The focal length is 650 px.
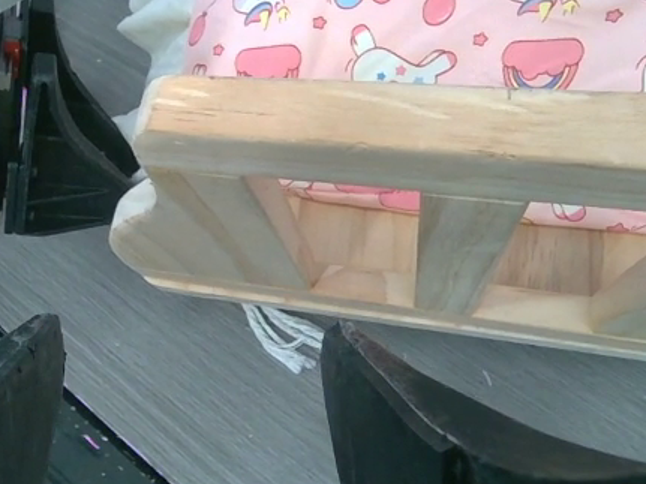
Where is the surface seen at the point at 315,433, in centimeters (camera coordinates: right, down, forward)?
(-0.6, 12.2, 41.5)

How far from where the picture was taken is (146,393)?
0.433 metres

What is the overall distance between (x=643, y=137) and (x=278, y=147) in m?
0.073

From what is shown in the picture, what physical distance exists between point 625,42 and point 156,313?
315 mm

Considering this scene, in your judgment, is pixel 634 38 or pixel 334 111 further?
pixel 634 38

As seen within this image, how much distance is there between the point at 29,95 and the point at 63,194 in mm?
64

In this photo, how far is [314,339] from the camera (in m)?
0.428

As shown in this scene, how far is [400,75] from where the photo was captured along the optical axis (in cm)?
32.7

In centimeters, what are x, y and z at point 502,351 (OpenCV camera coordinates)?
(10.7, 6.7, 41.8)

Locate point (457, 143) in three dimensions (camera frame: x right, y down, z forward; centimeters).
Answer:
(2.7, -2.1, 14.3)

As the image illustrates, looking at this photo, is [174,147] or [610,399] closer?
[174,147]

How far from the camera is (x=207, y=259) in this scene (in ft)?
0.918

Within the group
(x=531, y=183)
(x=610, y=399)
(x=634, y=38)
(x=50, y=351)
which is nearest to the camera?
(x=50, y=351)

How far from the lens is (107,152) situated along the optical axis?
1.241ft

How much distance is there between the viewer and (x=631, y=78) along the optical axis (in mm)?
310

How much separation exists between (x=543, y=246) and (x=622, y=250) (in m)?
0.034

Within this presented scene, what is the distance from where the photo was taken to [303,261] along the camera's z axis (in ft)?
0.943

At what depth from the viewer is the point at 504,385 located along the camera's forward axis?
41.2 centimetres

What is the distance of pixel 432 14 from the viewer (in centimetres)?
31.6

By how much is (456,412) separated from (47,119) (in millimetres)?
264

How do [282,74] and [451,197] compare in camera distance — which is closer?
[451,197]

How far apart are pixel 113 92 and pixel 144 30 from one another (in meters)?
0.111

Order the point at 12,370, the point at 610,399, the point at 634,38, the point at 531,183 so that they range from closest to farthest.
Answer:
1. the point at 12,370
2. the point at 531,183
3. the point at 634,38
4. the point at 610,399
